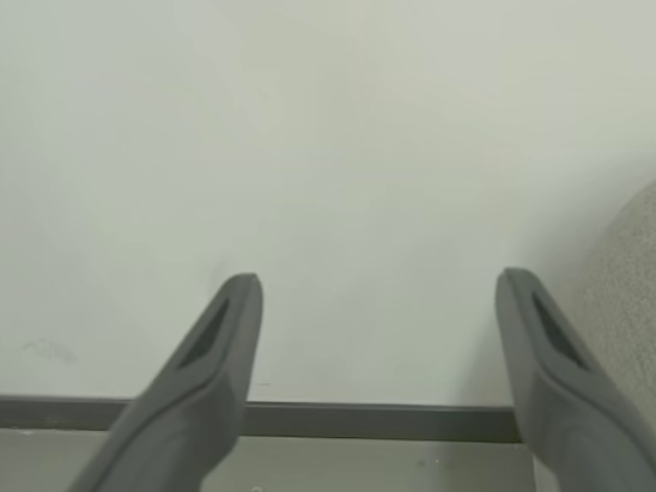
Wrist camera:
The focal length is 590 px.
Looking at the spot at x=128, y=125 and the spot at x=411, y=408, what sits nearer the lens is the spot at x=128, y=125.
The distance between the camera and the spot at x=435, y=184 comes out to 37.5 centimeters.
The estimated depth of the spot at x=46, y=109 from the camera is 38.2 centimeters.
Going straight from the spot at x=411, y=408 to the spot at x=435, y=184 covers 22.1 centimeters.
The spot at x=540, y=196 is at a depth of 36.9 centimeters.
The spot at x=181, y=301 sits 46.5 centimeters from the camera.
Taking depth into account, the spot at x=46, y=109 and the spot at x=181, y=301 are 16.7 centimeters apart.
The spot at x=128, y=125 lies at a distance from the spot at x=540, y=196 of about 26.4 centimeters.
